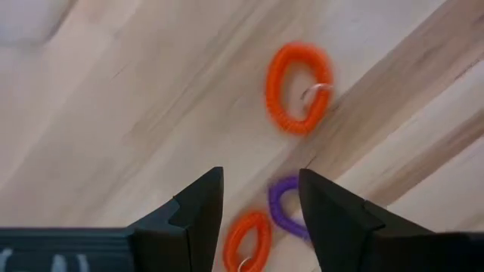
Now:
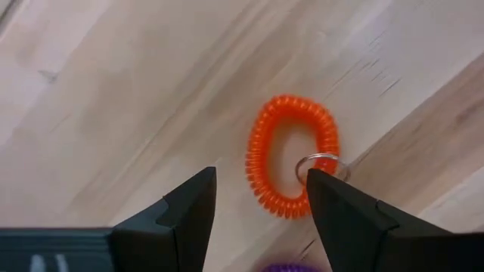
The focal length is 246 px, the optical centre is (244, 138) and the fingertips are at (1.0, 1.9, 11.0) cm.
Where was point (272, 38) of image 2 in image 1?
[281, 4]
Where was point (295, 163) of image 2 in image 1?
[301, 94]
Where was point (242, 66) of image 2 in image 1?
[258, 25]
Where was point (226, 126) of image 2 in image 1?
[247, 70]
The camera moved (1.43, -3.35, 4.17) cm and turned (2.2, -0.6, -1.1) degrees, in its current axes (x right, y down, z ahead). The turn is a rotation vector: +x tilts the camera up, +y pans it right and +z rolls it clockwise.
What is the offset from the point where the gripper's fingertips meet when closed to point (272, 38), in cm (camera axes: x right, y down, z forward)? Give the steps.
In image 1: (281, 4)
Lens distortion: small, but the shift is too small to rely on once the turn is undone
Estimated depth ≈ 11.2 cm
Right of the camera = (x − centre x) × depth ÷ focal length = (272 − 244) × 11.2 ÷ 246 = 1.3 cm
Down from the camera = (y − centre y) × depth ÷ focal length = (38 − 138) × 11.2 ÷ 246 = -4.6 cm
Offset = (right, down, depth) − fingertips = (1.3, -4.6, 11.2) − (1.0, 1.9, 11.0) = (0.3, -6.5, 0.2) cm
Would the fingertips close on that exact spot? no
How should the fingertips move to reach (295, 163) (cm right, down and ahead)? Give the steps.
In image 1: (301, 94)
Lens distortion: small
Without the rotation = (301, 94) rotated by (-2.2, 0.6, 1.1) degrees = (304, 105)
Shift in y = 105 − 163 = -58 px
Pixels from centre = 105 − 138 = -33 px
Depth = (focal length × move down − pixels from centre × move ahead) ÷ shift = (246 × (-3.35) − (-33) × 4.17) ÷ (-58) = (-824.1 − (-137.61)) ÷ (-58) = -686.49 ÷ (-58) = 11.8 cm
Right of the camera = (x − centre x) × depth ÷ focal length = (295 − 244) × 11.8 ÷ 246 = 2.4 cm
Down from the camera = (y − centre y) × depth ÷ focal length = (163 − 138) × 11.8 ÷ 246 = 1.2 cm
Offset = (right, down, depth) − fingertips = (2.4, 1.2, 11.8) − (1.0, 1.9, 11.0) = (1.4, -0.7, 0.8) cm
Would the fingertips close on that exact spot? maybe
